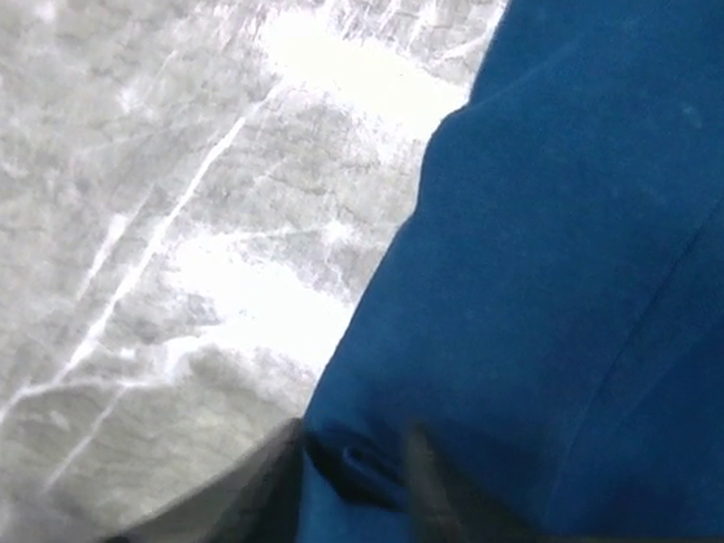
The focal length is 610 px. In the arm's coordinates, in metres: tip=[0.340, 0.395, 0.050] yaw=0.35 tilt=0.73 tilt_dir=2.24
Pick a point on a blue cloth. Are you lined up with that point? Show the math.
Blue cloth: pixel (608, 307)
Going straight down, the gripper lands at: (375, 414)
Gap right in the picture ≈ 0.057 m
Gap up in the picture ≈ 0.031 m
Picture right, in the arm's axes = (cos(yaw), sin(yaw)) = (cos(0.35), sin(0.35)) = (0.939, 0.343)
Picture up, in the arm's axes = (-sin(yaw), cos(yaw)) = (-0.343, 0.939)
Move = gap right × picture right + gap up × picture up = 0.057 × (0.939, 0.343) + 0.031 × (-0.343, 0.939) = (0.043, 0.049) m
Goal = tip + move = (0.340, 0.395) + (0.043, 0.049) = (0.383, 0.444) m
Distance to move = √(0.043² + 0.049²) = 0.065 m
Lined up (within 0.02 m)? 0.065 ≥ 0.02, so no
